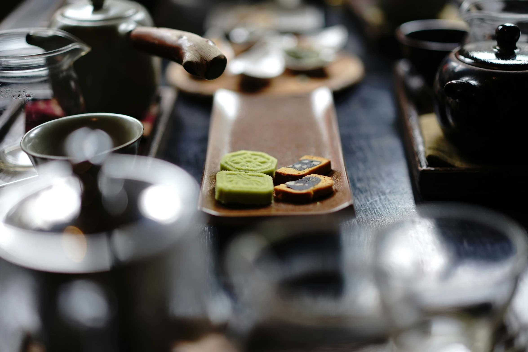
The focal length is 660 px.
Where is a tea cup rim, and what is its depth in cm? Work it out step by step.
Pixel: (77, 116)
Opposite edges: (20, 143), (142, 124)
Size in pixels = sqrt((142 - 20)**2 + (143 - 124)**2) = 123 px
Physical size ~ 7.8 cm
Depth = focal length * physical size / size in pixels = 660 * 7.8 / 123 = 41.9 cm
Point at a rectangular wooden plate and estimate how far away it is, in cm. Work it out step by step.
Pixel: (277, 140)
Opposite edges: (209, 139), (341, 151)
Size in pixels = sqrt((341 - 209)**2 + (151 - 139)**2) = 133 px
Physical size ~ 11.2 cm
Depth = focal length * physical size / size in pixels = 660 * 11.2 / 133 = 55.6 cm
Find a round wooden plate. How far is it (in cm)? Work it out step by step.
Pixel: (278, 84)
Opposite edges: (169, 83), (364, 73)
Size in pixels = sqrt((364 - 169)**2 + (83 - 73)**2) = 195 px
Physical size ~ 21.2 cm
Depth = focal length * physical size / size in pixels = 660 * 21.2 / 195 = 71.8 cm
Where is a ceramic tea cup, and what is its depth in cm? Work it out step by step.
Pixel: (64, 127)
Opposite edges: (20, 144), (142, 129)
Size in pixels = sqrt((142 - 20)**2 + (144 - 129)**2) = 123 px
Physical size ~ 8.0 cm
Depth = focal length * physical size / size in pixels = 660 * 8.0 / 123 = 42.9 cm
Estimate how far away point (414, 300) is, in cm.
32.2
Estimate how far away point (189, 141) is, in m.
0.59
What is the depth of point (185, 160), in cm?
55.0
